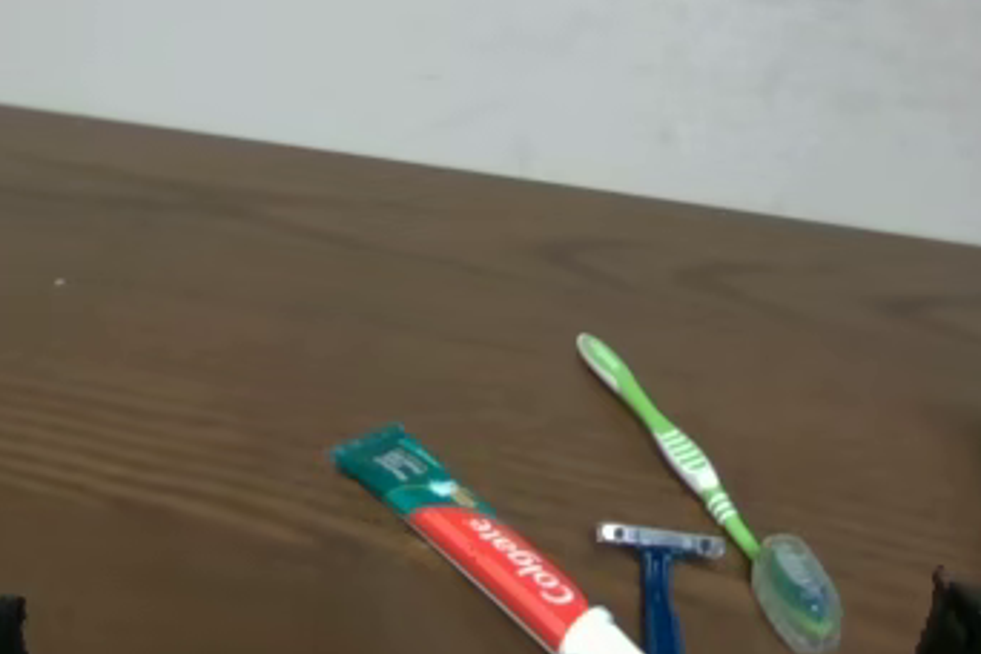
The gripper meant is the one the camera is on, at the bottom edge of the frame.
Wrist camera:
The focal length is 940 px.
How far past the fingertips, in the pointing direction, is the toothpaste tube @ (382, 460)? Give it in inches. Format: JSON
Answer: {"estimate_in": 8.7}
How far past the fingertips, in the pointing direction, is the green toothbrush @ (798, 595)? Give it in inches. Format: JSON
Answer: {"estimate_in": 6.5}
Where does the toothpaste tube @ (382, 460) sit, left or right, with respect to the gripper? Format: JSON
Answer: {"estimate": "left"}
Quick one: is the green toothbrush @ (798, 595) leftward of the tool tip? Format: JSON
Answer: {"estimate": false}
